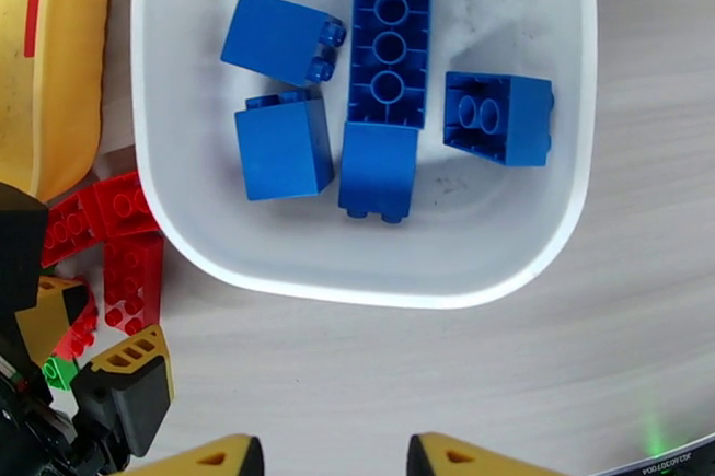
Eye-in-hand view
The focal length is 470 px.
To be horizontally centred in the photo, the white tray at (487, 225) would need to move left.
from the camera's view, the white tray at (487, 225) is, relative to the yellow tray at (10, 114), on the right.
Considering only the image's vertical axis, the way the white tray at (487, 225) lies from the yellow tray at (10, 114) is down.
